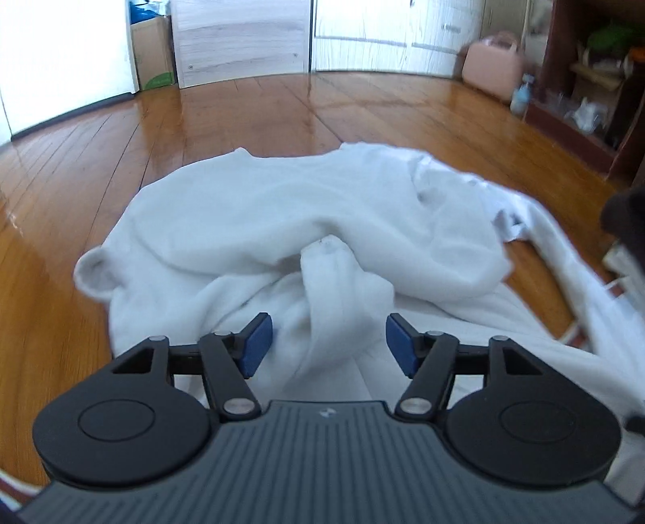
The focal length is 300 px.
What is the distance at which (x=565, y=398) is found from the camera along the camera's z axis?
0.053 meters

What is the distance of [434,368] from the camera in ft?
0.259

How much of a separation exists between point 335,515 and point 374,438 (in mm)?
19

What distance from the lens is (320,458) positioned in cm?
4.8

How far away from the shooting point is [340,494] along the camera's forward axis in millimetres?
41

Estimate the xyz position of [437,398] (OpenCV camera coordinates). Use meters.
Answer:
(0.027, 0.033, 0.065)

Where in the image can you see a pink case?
(489, 64)

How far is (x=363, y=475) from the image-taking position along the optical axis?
0.044 metres

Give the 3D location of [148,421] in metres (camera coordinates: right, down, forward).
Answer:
(-0.039, 0.035, 0.050)

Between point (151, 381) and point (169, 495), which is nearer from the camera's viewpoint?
point (169, 495)

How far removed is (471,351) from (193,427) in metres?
0.087

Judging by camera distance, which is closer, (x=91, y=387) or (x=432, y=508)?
(x=432, y=508)

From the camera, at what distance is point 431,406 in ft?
0.201

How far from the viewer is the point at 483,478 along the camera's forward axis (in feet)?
0.132

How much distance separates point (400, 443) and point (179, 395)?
0.052 metres

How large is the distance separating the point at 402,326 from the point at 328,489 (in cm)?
8.4

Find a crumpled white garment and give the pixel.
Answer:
(306, 226)

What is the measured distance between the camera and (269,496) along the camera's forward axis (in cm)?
4.0

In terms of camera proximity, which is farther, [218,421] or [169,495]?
[218,421]
